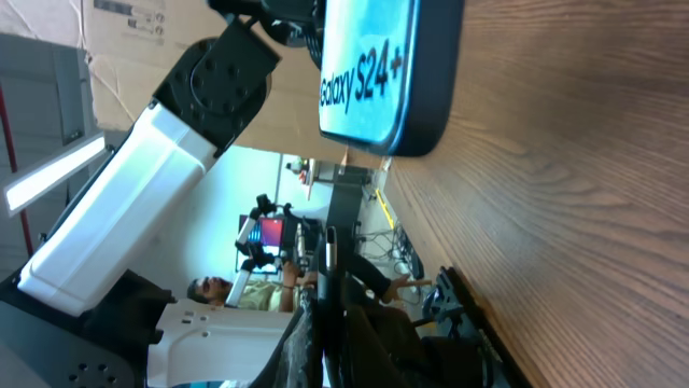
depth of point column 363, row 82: 66mm
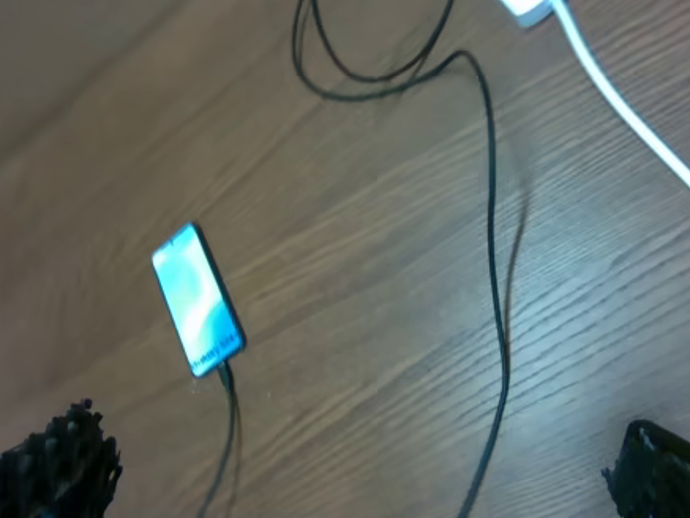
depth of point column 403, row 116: 484mm
